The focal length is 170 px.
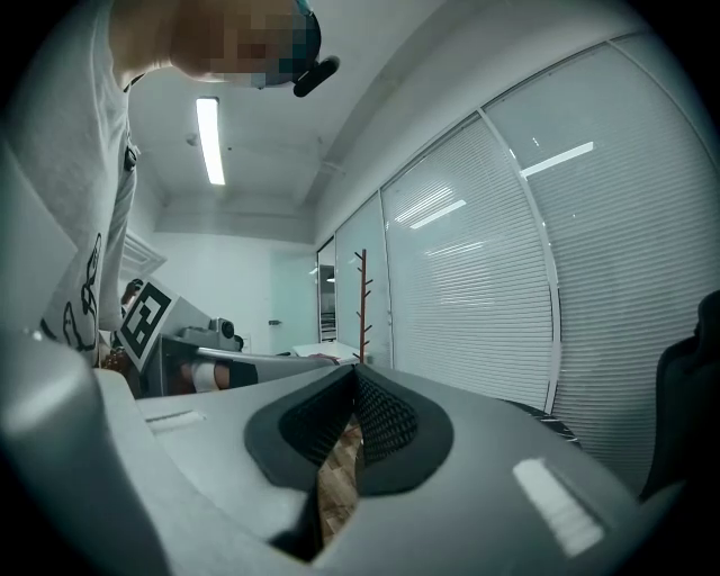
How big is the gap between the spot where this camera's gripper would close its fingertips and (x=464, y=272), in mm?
1080

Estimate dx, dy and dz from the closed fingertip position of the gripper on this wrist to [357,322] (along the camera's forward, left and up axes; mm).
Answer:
(1974, 13, -411)

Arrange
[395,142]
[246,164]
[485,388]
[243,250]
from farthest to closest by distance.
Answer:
[243,250], [246,164], [395,142], [485,388]

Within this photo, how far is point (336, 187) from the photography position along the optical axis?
2.764 meters

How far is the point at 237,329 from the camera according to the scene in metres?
2.763

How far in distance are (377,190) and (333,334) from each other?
3035mm

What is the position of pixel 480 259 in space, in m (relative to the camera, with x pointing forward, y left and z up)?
(0.859, -0.711, 0.150)

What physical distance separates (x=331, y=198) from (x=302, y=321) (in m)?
2.507

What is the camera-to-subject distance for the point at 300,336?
332.3 centimetres

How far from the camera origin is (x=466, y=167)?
89.5 centimetres

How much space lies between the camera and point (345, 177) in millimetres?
2477

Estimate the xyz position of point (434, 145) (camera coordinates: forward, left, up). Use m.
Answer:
(1.091, -0.624, 1.145)

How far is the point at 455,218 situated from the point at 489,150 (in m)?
0.520

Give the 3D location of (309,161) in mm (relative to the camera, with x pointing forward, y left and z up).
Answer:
(2482, 838, 2127)

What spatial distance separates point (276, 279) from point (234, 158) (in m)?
2.380

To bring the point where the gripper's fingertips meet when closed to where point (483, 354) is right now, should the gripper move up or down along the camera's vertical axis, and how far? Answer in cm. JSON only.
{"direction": "down", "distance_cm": 34.8}

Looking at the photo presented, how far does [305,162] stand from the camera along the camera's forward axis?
8.187 ft

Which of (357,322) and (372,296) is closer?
(372,296)

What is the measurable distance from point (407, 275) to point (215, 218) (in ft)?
12.546

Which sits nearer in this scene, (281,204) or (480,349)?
(480,349)

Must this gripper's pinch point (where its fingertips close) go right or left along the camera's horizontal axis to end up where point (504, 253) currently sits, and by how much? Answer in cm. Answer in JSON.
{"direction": "right", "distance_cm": 79.1}

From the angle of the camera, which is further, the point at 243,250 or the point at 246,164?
the point at 243,250

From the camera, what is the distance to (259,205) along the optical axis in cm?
322.7

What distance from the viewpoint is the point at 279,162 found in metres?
2.438

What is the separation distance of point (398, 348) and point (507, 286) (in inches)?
38.26

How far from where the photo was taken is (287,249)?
3.456 m

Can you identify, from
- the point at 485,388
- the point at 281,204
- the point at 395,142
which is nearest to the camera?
the point at 485,388
